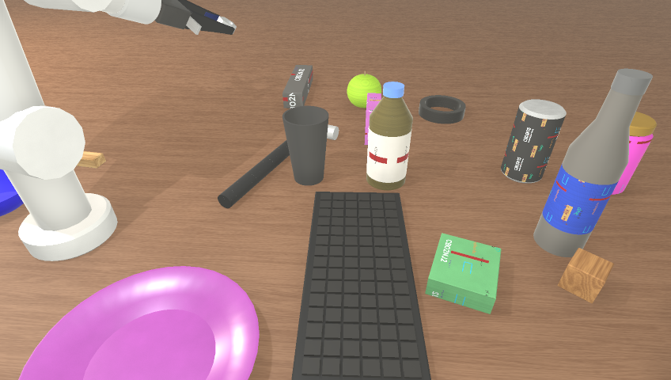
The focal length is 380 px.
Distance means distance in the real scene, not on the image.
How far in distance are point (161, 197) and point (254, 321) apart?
31.0 centimetres

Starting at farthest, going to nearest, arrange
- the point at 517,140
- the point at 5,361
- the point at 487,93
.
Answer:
the point at 487,93, the point at 517,140, the point at 5,361

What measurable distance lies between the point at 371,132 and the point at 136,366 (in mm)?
412

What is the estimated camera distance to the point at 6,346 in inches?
15.66

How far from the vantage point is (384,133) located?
559mm

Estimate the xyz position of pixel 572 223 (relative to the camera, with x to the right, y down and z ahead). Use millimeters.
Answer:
(289, 41, 466)

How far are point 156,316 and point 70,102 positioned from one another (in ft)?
2.41

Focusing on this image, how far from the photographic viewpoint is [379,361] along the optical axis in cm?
36.5

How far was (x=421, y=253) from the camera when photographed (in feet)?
1.65

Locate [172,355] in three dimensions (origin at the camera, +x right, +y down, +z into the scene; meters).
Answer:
(-0.164, 0.166, 0.385)

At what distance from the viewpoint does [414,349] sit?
37.5cm

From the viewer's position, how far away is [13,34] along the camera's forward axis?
39.4cm

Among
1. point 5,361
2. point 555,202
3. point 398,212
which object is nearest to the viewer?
point 5,361

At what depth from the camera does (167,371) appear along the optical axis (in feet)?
1.22

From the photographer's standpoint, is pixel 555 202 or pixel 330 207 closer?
pixel 555 202

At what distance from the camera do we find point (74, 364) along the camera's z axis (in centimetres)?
37.3

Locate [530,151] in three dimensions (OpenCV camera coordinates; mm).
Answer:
(303, -60, 594)

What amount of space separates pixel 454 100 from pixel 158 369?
2.452 feet

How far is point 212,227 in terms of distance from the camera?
0.55m

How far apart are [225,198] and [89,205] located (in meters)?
0.18

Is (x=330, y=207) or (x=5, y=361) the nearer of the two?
(x=5, y=361)

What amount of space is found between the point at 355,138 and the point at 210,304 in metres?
0.44

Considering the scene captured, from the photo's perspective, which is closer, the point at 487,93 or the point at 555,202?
the point at 555,202
